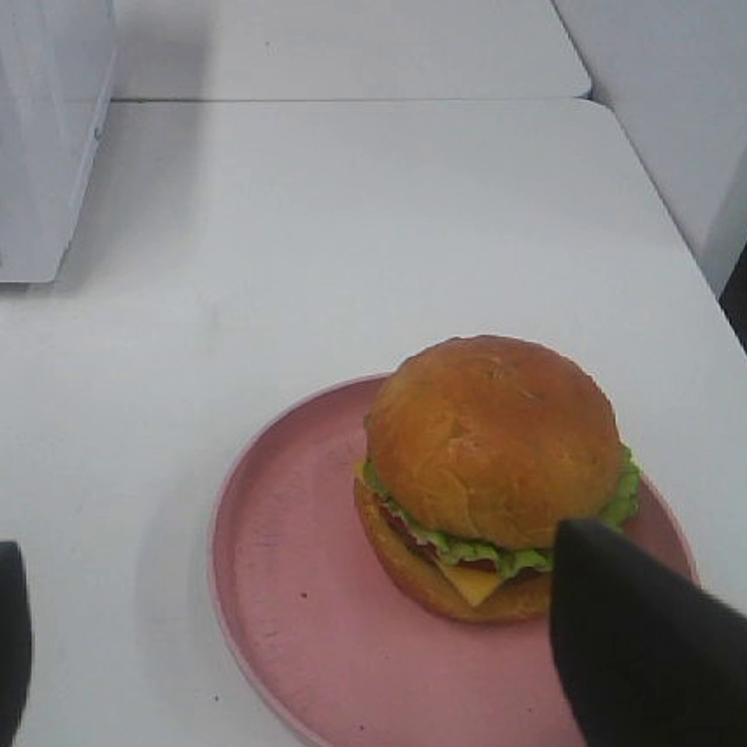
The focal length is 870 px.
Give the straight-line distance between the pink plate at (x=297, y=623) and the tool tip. 27.7 cm.
